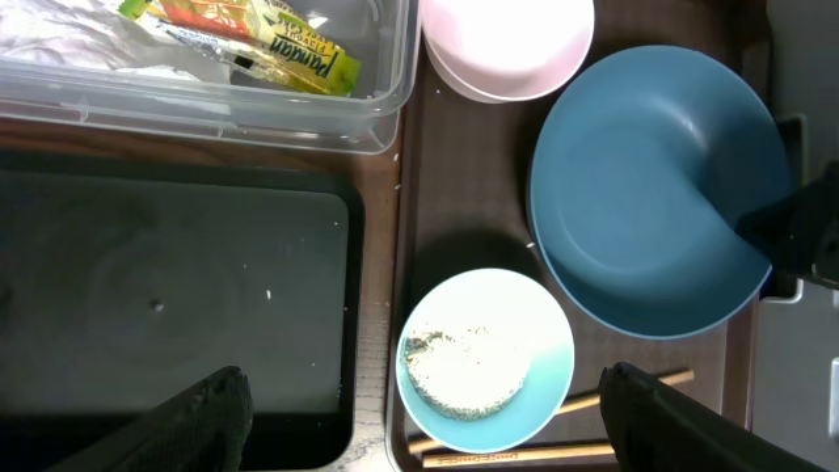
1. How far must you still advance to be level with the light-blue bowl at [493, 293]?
18.7 cm.
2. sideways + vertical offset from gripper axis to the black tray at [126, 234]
Left 19.7 cm / down 5.0 cm.
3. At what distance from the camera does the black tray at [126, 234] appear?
28.1 cm.
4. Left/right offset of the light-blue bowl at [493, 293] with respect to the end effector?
Right 5.1 cm.
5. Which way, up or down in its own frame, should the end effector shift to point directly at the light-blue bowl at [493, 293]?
Down.
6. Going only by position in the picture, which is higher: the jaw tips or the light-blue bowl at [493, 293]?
The light-blue bowl at [493, 293].
